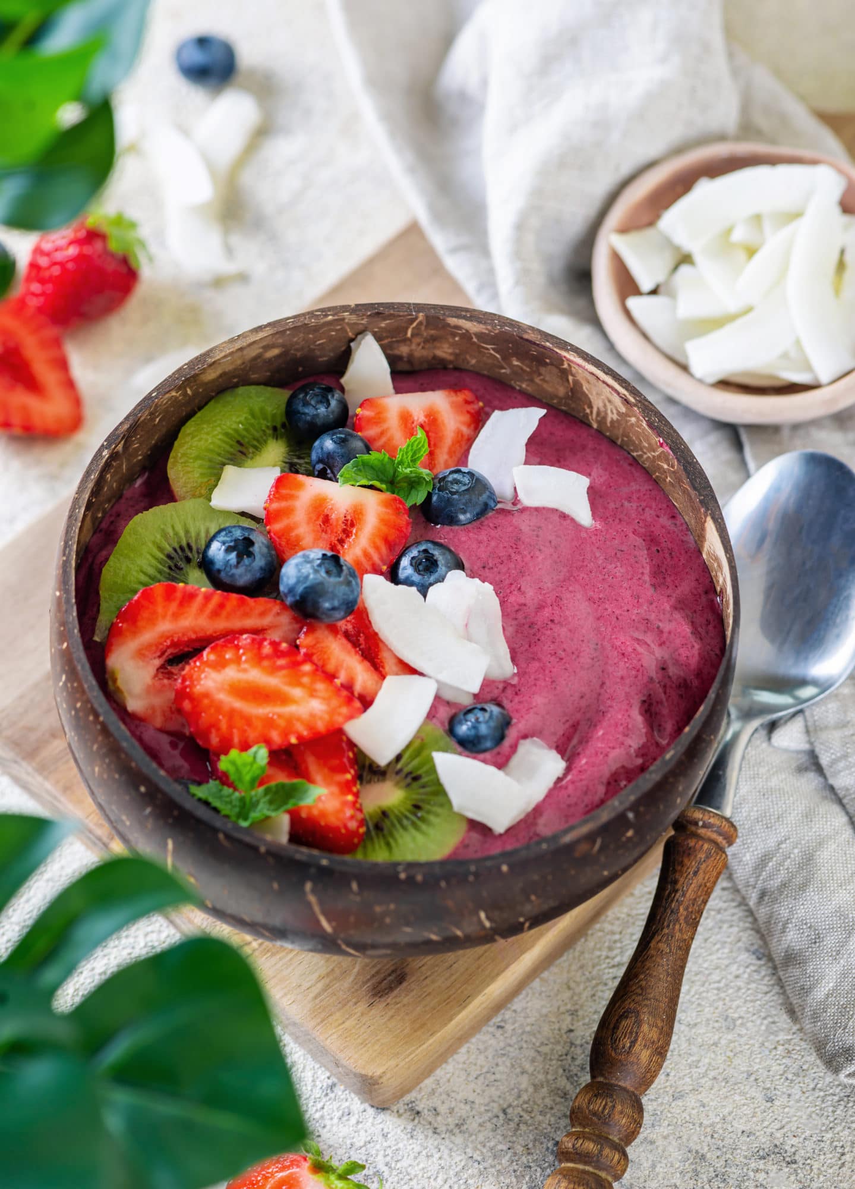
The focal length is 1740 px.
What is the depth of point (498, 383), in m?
0.388
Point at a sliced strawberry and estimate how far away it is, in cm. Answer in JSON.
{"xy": [178, 637], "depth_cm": 32.9}
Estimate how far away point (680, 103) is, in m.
0.464
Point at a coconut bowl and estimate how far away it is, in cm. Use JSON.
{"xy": [331, 880], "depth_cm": 30.2}
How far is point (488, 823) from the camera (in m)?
0.319
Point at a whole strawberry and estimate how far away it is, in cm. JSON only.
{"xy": [83, 270], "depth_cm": 48.1}
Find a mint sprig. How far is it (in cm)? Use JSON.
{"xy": [249, 790], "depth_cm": 30.8}
